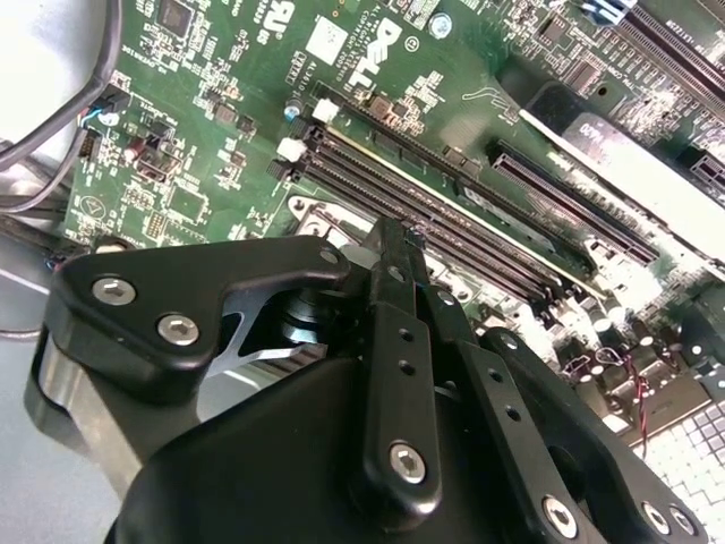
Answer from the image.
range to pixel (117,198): 0.213 m
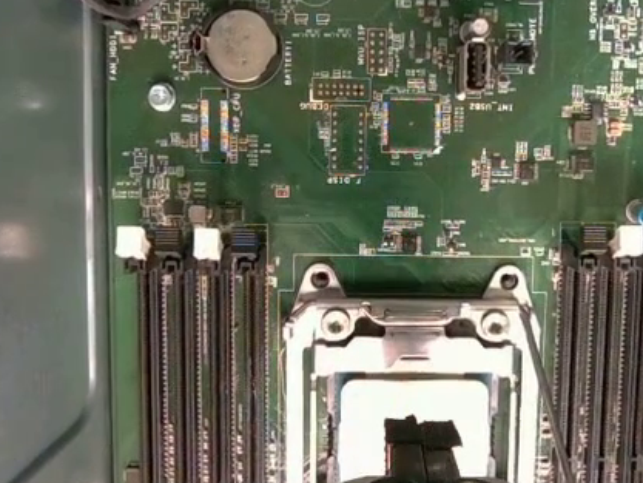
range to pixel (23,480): 0.151 m
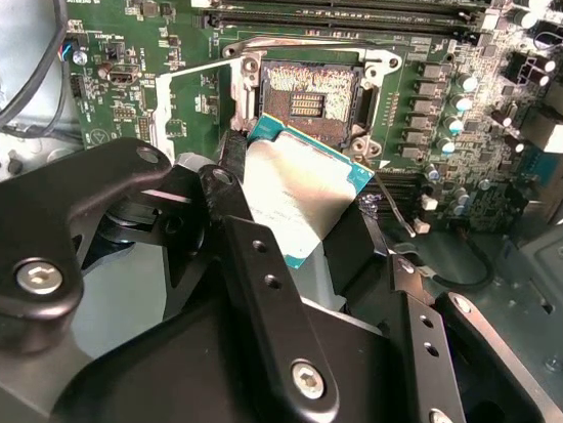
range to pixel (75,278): 0.065 m
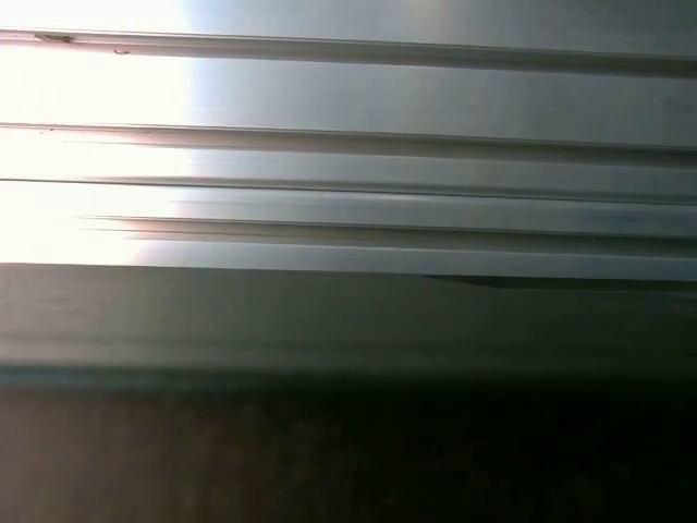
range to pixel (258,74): 0.186 m
